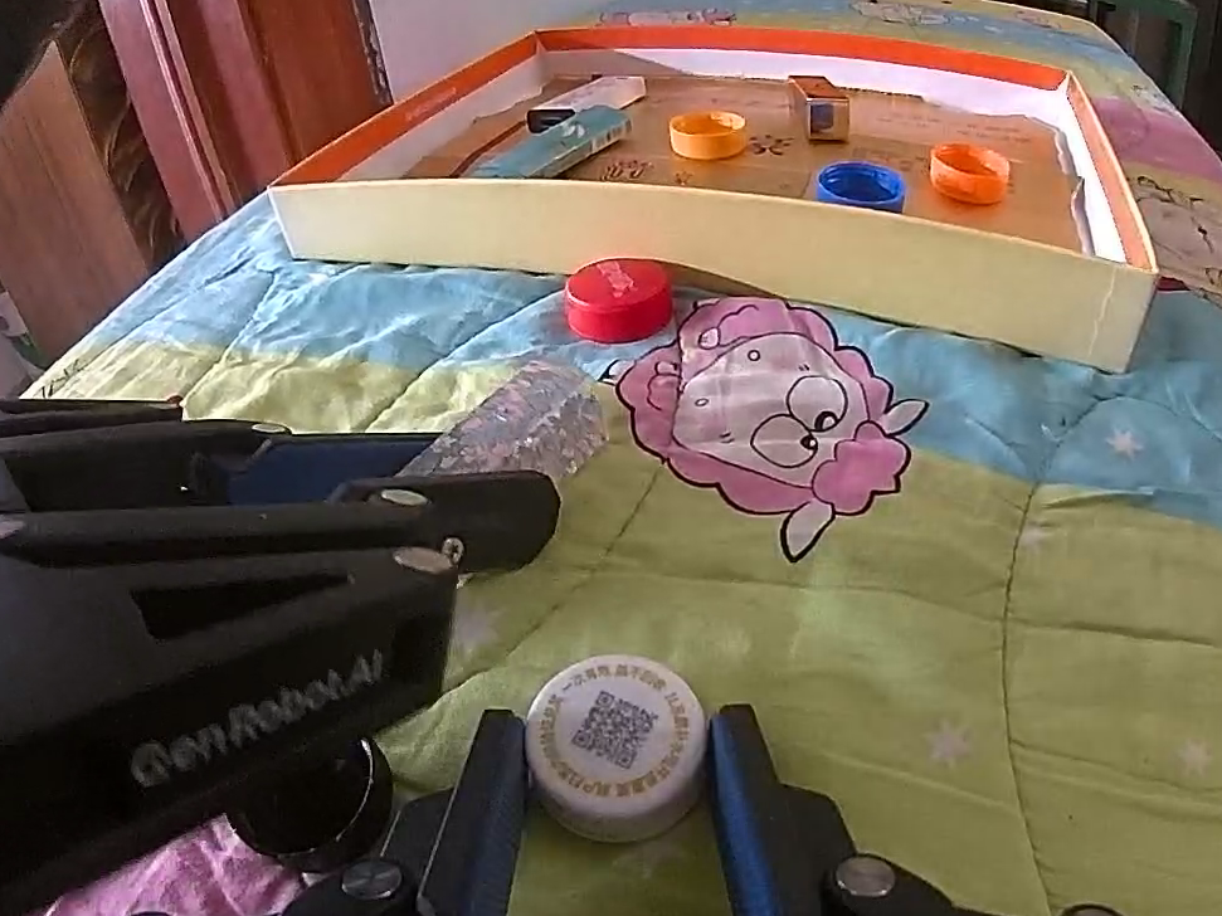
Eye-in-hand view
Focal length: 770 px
Input: depth from camera for the red cap
Measure in mm. No need to be exact. Answer in JSON.
Output: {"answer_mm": 203}
Input: Wider than 17 millimeters? I mean the red cap. Answer in JSON.
Output: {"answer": true}
Input: How far does the camera sit from the QR code? Measure in mm. No need to be exact. Answer in JSON.
Output: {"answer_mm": 121}
Input: What's the length of the vector from the QR code located at (618,722) to the red cap located at (618,302)? Measure in mm. No need to be exact. Answer in JSON.
Output: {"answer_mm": 123}
